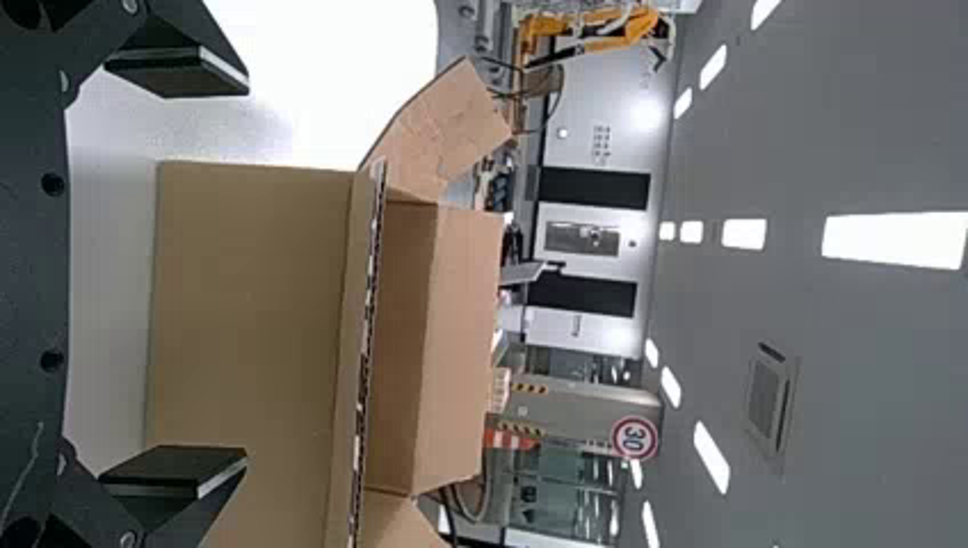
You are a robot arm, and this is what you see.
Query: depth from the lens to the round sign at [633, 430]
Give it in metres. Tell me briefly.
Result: Around 4.88 m.
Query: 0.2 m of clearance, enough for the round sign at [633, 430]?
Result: No
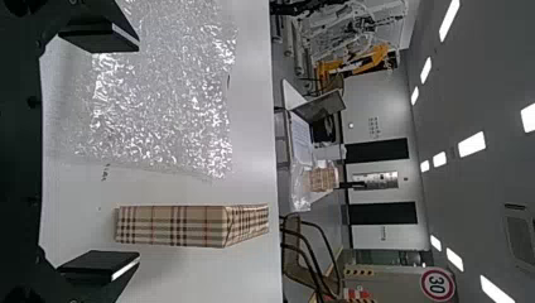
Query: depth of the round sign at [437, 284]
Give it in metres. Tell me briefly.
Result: Around 4.09 m.
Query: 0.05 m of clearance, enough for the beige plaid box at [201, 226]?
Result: Yes
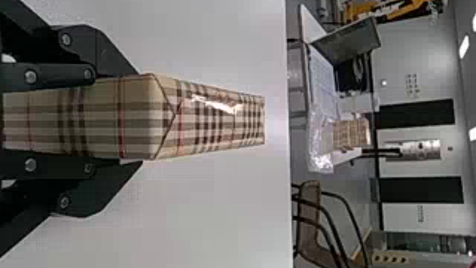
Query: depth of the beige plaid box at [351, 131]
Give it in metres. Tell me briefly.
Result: Around 1.24 m.
